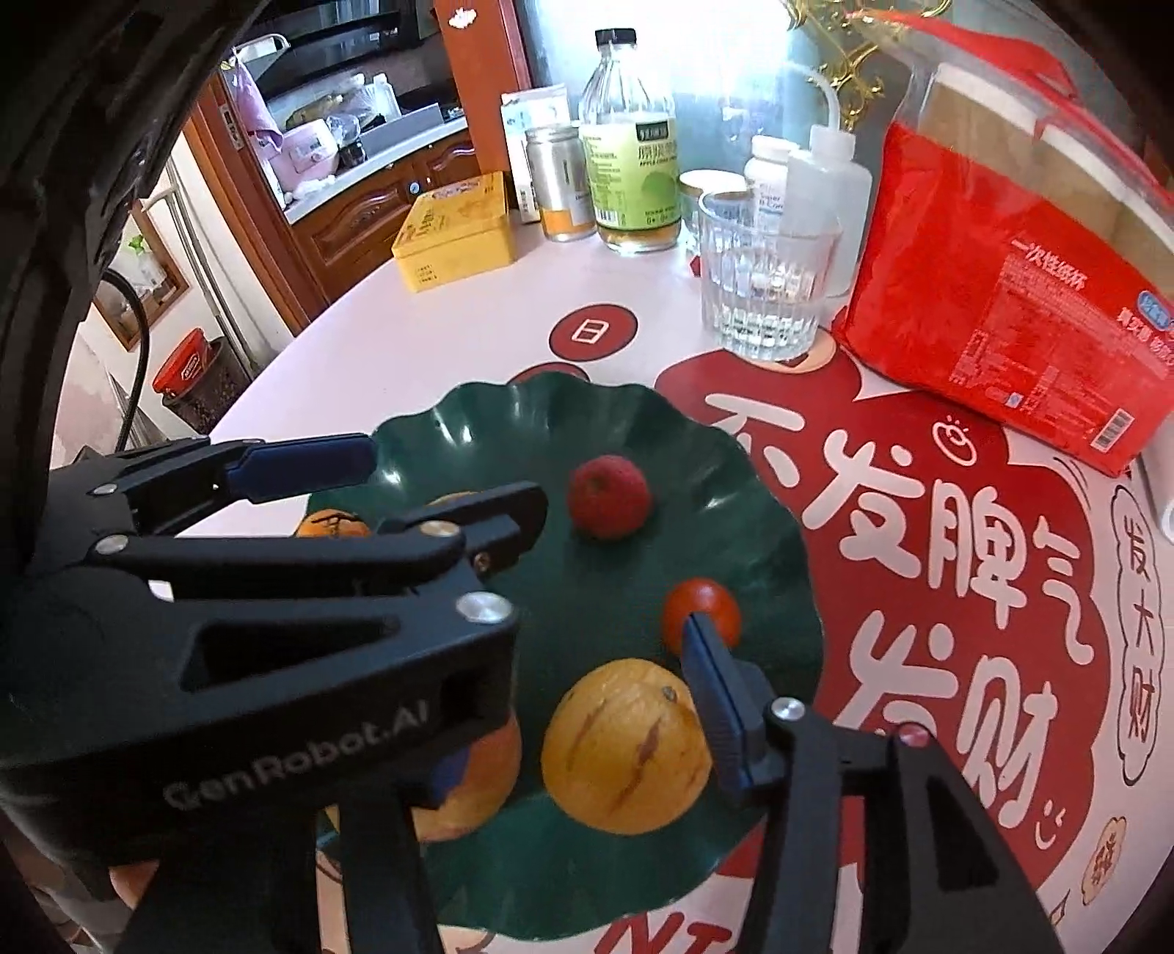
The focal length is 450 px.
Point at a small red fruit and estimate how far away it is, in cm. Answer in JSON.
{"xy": [609, 498], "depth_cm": 17.5}
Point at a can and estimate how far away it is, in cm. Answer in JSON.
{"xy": [556, 157], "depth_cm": 29.3}
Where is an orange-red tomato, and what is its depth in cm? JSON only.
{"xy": [698, 594], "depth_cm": 15.1}
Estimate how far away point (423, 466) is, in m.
0.215
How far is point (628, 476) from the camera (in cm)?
17.6
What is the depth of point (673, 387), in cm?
24.3
